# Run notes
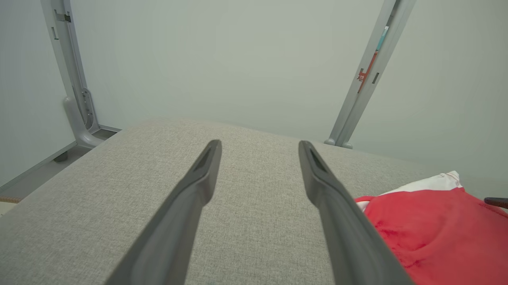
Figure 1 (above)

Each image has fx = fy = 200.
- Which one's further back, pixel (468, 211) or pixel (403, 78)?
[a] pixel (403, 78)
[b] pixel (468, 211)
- [a] pixel (403, 78)
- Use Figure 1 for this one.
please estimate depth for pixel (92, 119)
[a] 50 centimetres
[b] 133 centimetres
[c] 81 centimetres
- [c] 81 centimetres
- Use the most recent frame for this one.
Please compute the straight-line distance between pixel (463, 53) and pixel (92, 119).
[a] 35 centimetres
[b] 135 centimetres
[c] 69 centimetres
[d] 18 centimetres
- [b] 135 centimetres
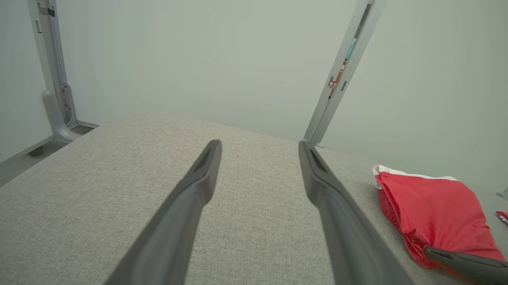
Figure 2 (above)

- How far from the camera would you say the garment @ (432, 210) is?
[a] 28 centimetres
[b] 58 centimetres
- [a] 28 centimetres
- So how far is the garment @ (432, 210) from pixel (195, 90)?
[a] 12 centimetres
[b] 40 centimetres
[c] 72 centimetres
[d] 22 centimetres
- [c] 72 centimetres
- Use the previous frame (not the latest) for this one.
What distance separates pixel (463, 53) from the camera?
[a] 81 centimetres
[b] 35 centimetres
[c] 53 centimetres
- [c] 53 centimetres
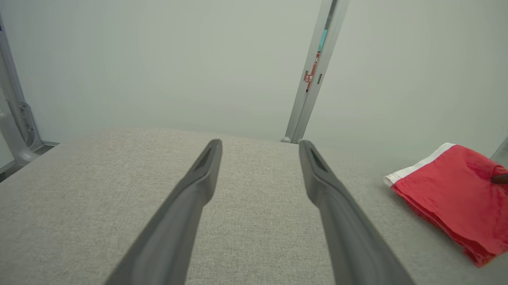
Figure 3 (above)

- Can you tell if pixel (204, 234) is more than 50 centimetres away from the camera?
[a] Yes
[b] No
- [b] No
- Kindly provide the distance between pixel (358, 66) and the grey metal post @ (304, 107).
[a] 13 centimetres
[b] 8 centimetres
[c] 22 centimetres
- [c] 22 centimetres
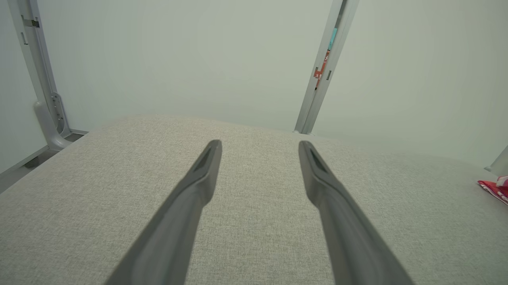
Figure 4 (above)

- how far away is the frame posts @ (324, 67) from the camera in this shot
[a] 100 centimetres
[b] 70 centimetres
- [b] 70 centimetres
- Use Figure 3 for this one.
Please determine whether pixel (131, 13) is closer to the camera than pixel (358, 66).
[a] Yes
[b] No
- [a] Yes
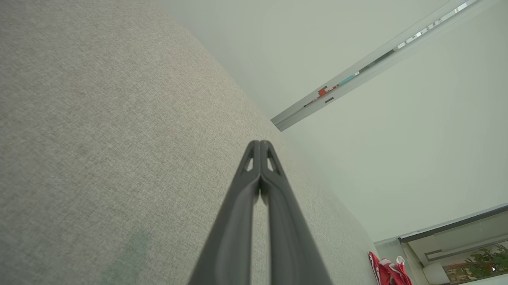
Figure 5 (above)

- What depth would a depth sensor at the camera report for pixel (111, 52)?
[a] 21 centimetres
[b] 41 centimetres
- [a] 21 centimetres
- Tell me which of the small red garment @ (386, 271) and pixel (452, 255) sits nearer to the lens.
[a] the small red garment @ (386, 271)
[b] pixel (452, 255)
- [a] the small red garment @ (386, 271)
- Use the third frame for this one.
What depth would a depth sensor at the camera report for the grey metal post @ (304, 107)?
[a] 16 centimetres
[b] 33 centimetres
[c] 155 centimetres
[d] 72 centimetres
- [d] 72 centimetres
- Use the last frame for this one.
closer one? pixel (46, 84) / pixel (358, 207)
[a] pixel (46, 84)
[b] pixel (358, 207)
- [a] pixel (46, 84)
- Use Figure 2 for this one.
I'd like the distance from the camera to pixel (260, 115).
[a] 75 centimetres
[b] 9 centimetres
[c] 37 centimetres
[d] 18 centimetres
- [a] 75 centimetres
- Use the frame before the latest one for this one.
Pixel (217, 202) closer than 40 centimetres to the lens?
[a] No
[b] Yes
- [b] Yes
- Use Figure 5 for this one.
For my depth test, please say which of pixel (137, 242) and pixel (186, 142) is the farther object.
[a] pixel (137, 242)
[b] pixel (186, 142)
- [b] pixel (186, 142)
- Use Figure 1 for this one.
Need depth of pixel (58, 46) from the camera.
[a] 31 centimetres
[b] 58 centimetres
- [b] 58 centimetres
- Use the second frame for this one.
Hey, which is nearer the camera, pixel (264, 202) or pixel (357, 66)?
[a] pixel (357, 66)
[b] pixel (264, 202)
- [b] pixel (264, 202)
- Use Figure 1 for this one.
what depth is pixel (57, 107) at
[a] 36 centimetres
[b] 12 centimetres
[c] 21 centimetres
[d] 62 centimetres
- [d] 62 centimetres
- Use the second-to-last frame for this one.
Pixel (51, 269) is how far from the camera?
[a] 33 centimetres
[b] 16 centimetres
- [b] 16 centimetres
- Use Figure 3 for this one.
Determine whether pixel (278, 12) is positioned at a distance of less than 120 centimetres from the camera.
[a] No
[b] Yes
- [b] Yes
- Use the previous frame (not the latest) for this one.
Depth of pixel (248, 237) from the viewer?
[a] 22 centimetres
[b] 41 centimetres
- [a] 22 centimetres
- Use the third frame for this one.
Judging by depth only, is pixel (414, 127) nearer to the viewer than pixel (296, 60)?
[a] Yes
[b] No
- [b] No
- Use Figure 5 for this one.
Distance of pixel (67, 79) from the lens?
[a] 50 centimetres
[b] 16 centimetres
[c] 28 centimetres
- [b] 16 centimetres
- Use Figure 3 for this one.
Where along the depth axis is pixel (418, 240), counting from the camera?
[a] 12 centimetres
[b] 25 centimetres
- [b] 25 centimetres
